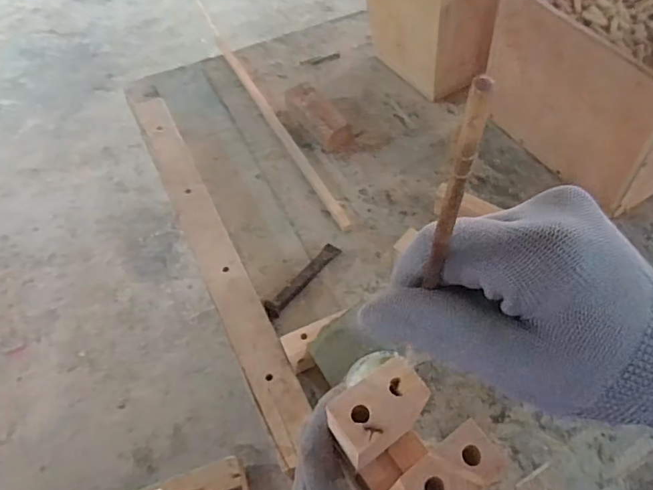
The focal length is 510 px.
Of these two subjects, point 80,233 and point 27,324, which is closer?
point 27,324

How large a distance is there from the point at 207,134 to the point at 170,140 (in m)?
0.06

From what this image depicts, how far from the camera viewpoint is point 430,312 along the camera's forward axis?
16.7cm

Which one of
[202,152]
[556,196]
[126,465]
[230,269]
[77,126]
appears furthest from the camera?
[77,126]

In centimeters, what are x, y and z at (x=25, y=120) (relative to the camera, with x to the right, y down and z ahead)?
(-128.8, -53.5, 243.8)

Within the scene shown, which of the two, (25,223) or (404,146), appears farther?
(25,223)

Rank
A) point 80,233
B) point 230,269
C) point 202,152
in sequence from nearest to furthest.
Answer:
point 230,269, point 202,152, point 80,233

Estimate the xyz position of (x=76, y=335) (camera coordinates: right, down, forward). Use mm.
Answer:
(-758, 281, 1679)

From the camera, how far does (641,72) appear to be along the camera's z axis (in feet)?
1.93

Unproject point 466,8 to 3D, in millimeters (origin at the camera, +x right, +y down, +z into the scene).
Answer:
(236, -392, 846)

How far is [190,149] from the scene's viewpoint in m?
0.89

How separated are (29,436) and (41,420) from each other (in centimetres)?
4.9

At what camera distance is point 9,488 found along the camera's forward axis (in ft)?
4.72

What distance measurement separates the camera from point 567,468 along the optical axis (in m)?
0.56

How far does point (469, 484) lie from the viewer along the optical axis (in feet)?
0.74

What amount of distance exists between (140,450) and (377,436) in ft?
4.54

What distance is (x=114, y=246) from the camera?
74.52 inches

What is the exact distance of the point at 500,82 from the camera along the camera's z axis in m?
0.88

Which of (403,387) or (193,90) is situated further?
(193,90)

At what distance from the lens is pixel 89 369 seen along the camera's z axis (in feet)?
5.21

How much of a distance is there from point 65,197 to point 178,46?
0.92 metres

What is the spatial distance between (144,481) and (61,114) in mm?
1723

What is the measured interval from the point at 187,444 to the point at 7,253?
39.42 inches
